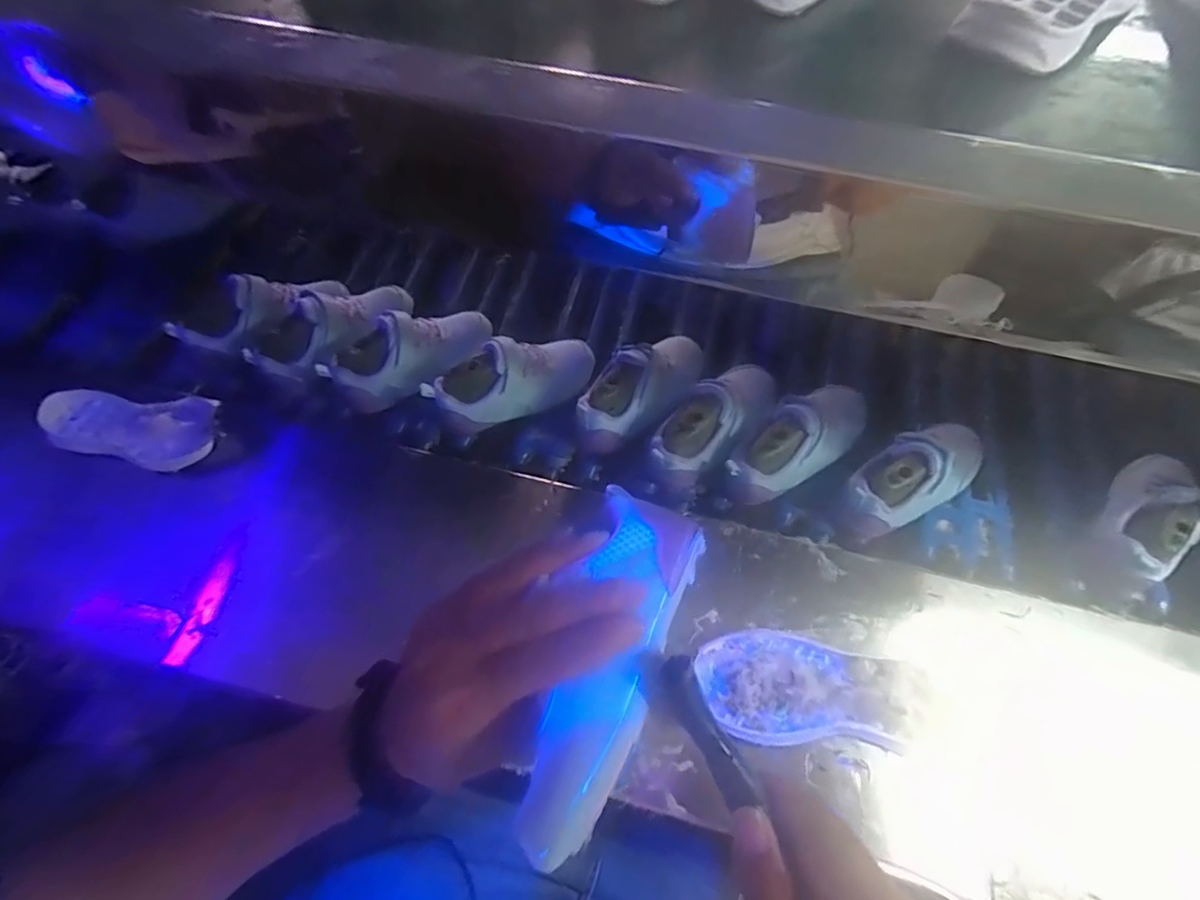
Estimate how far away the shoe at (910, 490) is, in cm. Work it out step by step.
Edges: (838, 518), (978, 436)
Real size parallel to the image plane ~ 15.7 cm
Size in pixels = sqrt((978 - 838)**2 + (518 - 436)**2) = 162 px
Focal length ~ 570 px
Distance = focal length * real size / size in pixels = 570 * 15.7 / 162 = 55.2 cm
